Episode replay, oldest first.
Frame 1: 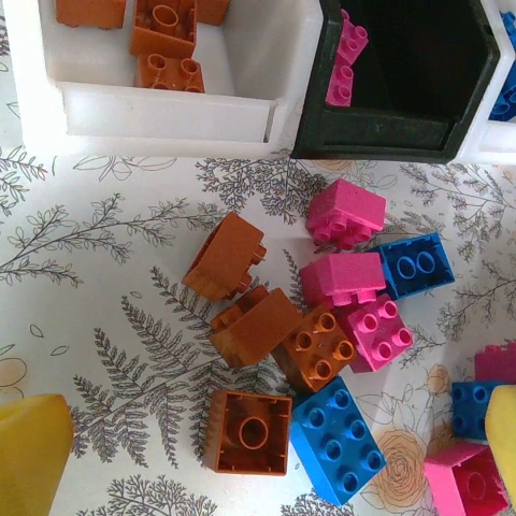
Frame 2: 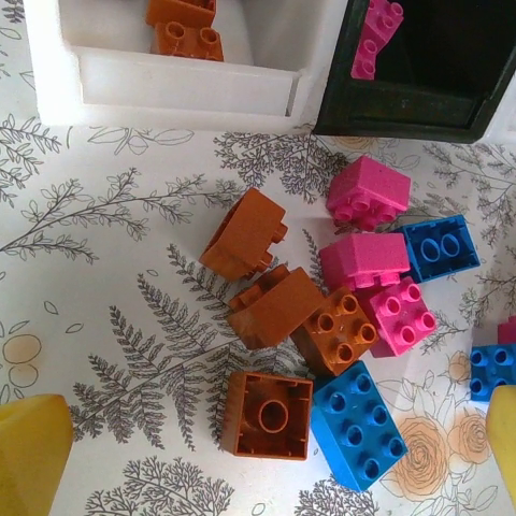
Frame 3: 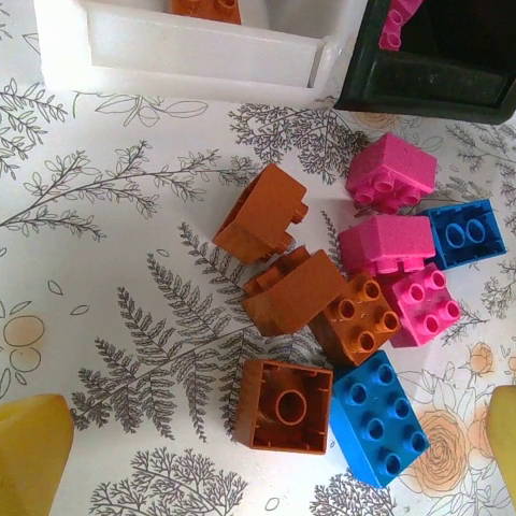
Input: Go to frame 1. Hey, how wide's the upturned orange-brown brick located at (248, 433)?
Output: 3.5 centimeters
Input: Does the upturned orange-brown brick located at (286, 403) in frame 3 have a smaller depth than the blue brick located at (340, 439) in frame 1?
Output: yes
